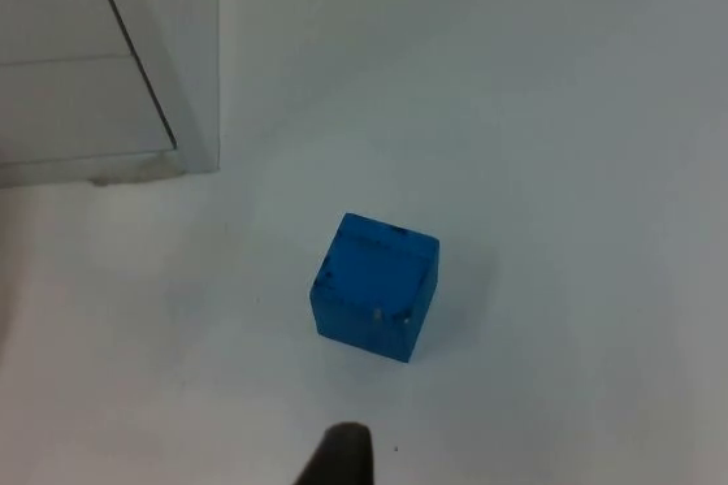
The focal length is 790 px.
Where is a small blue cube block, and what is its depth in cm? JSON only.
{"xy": [375, 285], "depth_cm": 37.4}
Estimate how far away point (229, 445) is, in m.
0.388
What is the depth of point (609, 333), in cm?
41.6
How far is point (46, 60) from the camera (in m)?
0.379
